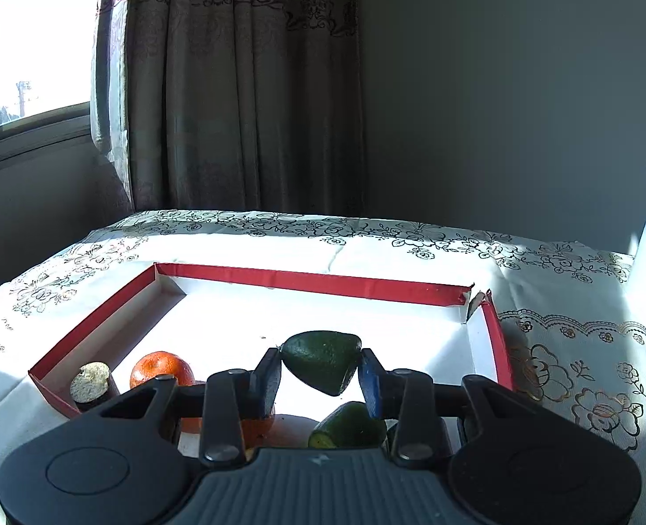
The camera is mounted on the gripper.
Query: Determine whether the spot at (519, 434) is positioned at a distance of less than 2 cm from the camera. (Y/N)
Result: N
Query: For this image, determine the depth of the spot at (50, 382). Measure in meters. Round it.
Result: 0.18 m from the camera.
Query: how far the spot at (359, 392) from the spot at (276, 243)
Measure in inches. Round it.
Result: About 11 in.
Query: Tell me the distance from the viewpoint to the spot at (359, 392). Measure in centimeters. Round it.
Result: Somewhere near 21 cm.
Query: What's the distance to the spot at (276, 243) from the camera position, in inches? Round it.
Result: Looks like 18 in.
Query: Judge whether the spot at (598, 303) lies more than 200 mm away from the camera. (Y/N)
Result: Y
